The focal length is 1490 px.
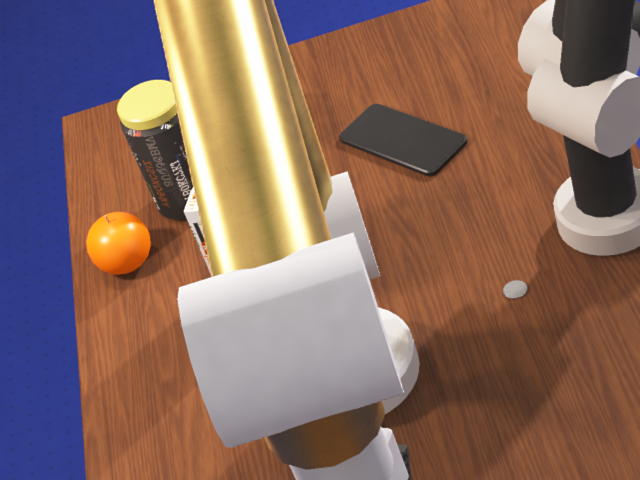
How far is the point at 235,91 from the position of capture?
92.5 cm

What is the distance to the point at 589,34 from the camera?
1332 mm

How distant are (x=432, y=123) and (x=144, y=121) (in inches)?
12.88

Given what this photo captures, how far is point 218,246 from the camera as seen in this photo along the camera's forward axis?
87.3 centimetres

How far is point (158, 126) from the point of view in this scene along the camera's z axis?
1581 millimetres

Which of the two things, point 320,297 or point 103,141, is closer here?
point 320,297

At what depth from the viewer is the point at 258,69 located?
3.090 ft

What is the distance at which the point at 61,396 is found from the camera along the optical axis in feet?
8.16

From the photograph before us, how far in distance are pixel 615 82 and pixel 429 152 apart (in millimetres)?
329

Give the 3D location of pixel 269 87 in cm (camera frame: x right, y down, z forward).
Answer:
(-3.2, -9.6, 93.7)

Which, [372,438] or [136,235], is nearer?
[372,438]

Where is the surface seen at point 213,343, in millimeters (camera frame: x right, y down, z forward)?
(-58, 56, 810)

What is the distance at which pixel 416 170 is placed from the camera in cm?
162.7

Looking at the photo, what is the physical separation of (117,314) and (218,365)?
79.7 centimetres

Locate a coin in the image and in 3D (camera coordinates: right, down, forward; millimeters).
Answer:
[515, 289], at (193, 49, 1466)

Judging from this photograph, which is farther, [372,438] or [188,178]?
[188,178]

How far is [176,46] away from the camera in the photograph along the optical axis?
3.190 ft

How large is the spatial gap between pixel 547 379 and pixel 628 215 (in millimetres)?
193
